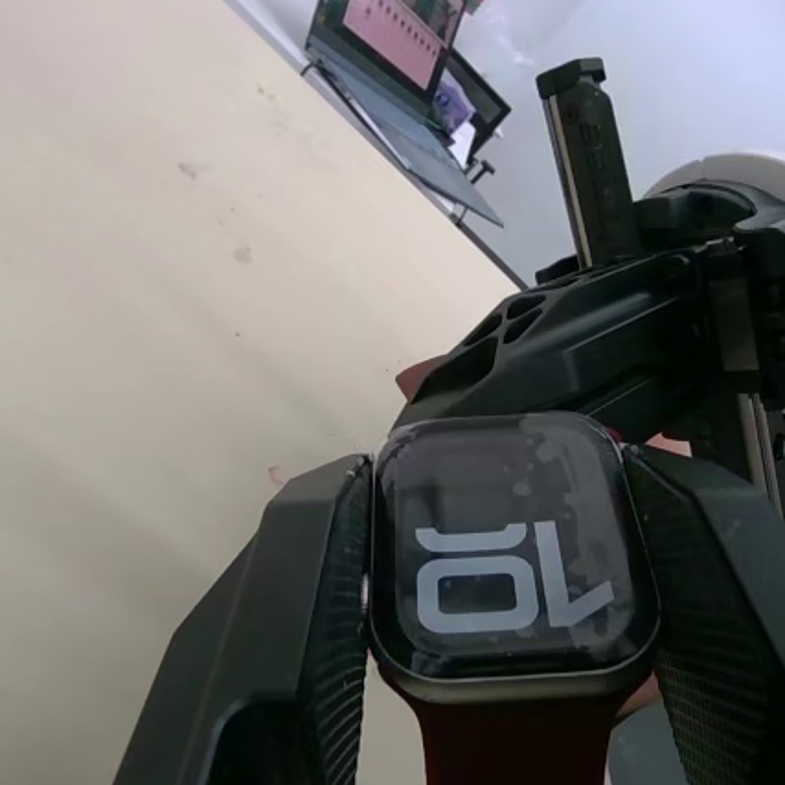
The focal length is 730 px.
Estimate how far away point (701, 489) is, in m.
0.078
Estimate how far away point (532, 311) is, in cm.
12.2
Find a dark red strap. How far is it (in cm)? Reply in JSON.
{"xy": [511, 771], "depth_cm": 8.2}
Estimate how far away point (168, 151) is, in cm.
32.7
